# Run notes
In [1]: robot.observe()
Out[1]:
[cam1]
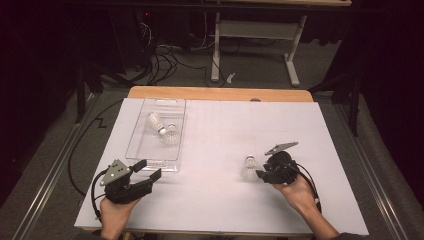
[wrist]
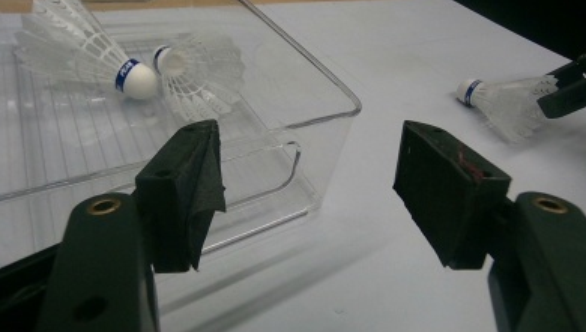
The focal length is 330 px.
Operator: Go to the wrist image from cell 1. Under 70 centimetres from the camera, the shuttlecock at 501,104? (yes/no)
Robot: yes
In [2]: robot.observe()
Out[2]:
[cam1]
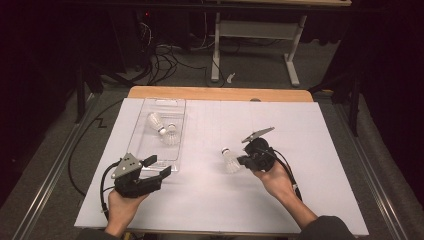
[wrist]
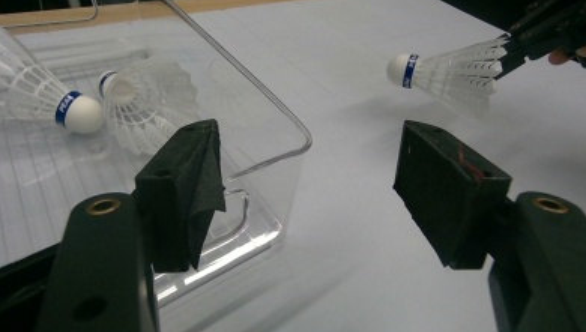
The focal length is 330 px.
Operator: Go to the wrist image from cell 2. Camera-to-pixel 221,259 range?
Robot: ~17.5 centimetres
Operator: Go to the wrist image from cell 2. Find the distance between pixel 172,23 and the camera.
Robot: ~24.1 centimetres
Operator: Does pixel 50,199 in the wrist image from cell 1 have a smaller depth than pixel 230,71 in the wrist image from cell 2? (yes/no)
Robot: yes
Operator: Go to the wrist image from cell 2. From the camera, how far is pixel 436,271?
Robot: ~19.9 centimetres
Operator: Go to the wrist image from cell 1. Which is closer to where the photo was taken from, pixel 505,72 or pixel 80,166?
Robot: pixel 80,166
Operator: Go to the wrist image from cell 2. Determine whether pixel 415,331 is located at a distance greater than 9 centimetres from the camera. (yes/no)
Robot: yes
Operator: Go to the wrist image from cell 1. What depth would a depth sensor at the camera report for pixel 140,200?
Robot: ~7.5 centimetres
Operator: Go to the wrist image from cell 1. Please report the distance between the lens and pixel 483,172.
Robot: ~7.9 centimetres
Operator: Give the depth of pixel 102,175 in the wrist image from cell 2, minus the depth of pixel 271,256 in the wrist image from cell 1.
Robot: 3.3 centimetres
